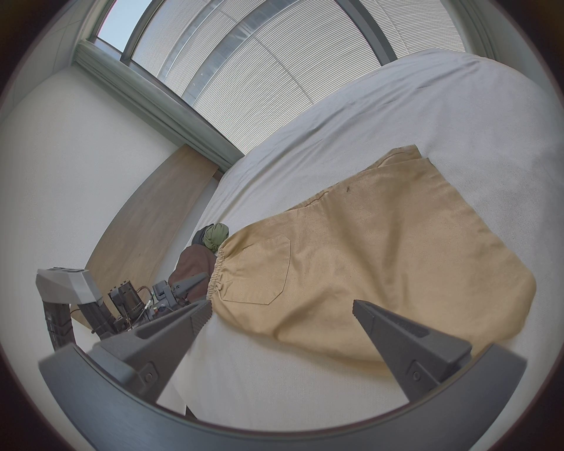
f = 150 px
### Now find how far the point at (339, 285) is from the point at (234, 151). Give it in m. Tell me briefly.
Around 1.370 m.

### Find the distance between the point at (187, 226) and the camera. Give it in m. Answer in a sentence.
It's 0.987 m away.

### Is the camera more than 0.1 m away from the point at (320, 214)? Yes or no?
Yes

### how about the point at (208, 156), is it farther than 0.62 m from the camera
Yes or no?
Yes

### Not the pixel distance, the real one: how far is the point at (208, 156) from the point at (248, 354)? Give it in m. Tell me briefly.
Just about 1.448 m.

